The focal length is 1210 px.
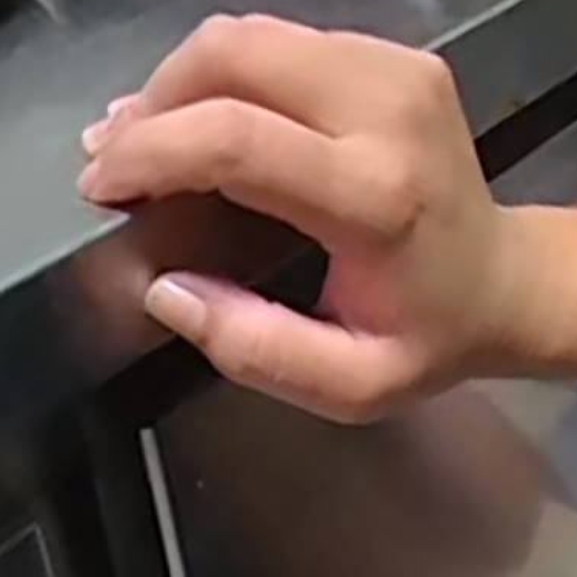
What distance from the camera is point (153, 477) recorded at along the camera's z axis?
35.9 centimetres

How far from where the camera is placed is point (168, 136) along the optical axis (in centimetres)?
28.6

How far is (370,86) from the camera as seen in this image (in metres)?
0.310

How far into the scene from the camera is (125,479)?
0.371 m

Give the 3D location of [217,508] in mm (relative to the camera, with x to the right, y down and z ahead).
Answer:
(-42, 130, 720)

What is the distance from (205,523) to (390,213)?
0.449m

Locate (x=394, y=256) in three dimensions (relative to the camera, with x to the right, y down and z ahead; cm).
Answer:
(2.6, -0.8, 30.2)

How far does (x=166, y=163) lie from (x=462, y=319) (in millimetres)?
93

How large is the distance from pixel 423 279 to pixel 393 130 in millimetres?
39

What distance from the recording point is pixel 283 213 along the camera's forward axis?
294 millimetres

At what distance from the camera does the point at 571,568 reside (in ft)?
5.590

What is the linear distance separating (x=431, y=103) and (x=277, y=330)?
74mm

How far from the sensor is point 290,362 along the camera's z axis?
1.005 feet

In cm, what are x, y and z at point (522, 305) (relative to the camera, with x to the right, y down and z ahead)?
(6.6, 0.5, 35.0)

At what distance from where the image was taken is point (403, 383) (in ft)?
1.052

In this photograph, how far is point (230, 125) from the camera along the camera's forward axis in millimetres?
283
